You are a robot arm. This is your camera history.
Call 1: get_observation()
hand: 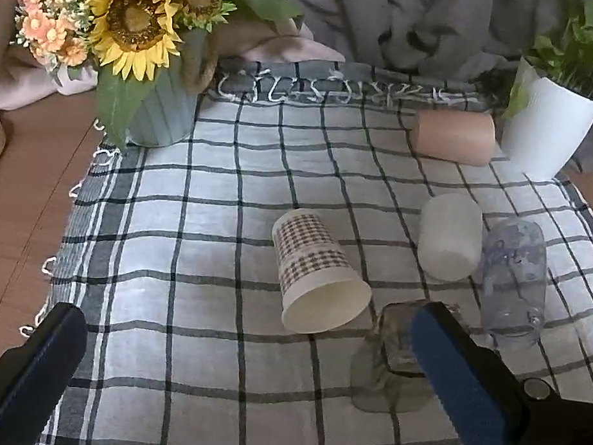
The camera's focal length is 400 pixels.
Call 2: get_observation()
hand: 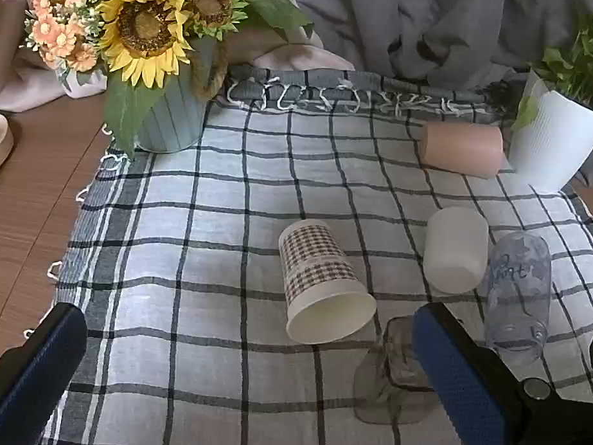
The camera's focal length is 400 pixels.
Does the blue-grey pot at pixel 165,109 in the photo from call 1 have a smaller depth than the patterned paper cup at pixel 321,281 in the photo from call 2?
No.
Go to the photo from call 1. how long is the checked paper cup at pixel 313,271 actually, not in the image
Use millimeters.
About 102 millimetres.
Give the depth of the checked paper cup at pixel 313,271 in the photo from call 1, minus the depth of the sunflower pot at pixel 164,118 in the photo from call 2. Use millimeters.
-172 millimetres.
